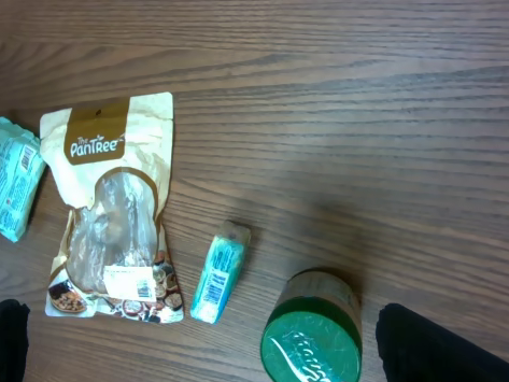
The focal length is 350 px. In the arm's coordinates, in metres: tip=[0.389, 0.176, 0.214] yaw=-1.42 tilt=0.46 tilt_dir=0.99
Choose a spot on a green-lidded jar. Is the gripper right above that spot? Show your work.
Green-lidded jar: pixel (311, 349)
Spot straight below the gripper: (301, 203)
Error right in the picture: about 0.019 m
Error up in the picture: about -0.080 m
Picture right, in the arm's axes = (cos(yaw), sin(yaw)) = (cos(-1.42), sin(-1.42)) = (0.150, -0.989)
Picture up, in the arm's axes = (-sin(yaw), cos(yaw)) = (0.989, 0.150)
Move = error right * picture right + error up * picture up = 0.019 * (0.150, -0.989) + (-0.080) * (0.989, 0.150) = (-0.076, -0.031) m
Target = tip + move = (0.389, 0.176) + (-0.076, -0.031) = (0.313, 0.145) m
Length of the move = sqrt((-0.076)^2 + (-0.031)^2) = 0.082 m
Lined up (within 0.02 m)? 0.082 >= 0.02, so no
